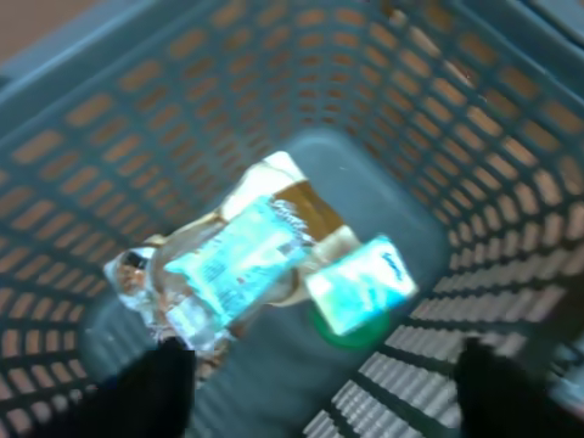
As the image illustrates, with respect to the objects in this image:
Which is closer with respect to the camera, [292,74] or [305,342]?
[292,74]

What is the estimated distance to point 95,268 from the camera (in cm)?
36.5

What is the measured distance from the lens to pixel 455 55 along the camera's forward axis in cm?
27.2

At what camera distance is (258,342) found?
1.302ft

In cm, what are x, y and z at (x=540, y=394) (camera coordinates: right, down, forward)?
(4.2, 2.9, 6.3)

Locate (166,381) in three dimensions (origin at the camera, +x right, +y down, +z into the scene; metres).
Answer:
(-0.025, 0.032, 0.080)

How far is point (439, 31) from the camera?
10.65 inches

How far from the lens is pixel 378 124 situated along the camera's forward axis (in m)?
0.392

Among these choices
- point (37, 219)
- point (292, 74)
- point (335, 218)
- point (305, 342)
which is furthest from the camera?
point (335, 218)

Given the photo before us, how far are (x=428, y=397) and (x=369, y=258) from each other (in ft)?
0.365

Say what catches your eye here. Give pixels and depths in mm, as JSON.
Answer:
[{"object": "small teal-and-white box", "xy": [360, 282], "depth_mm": 304}, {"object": "teal packet", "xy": [232, 262], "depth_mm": 367}, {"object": "grey basket", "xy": [506, 158], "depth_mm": 293}]

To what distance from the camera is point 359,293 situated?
30.1 cm

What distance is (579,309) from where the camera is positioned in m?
0.176

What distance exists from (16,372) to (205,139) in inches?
8.98

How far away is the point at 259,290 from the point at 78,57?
0.762 ft

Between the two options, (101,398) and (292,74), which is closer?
(101,398)

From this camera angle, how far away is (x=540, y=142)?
261 mm

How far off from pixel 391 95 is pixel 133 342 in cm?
34.2
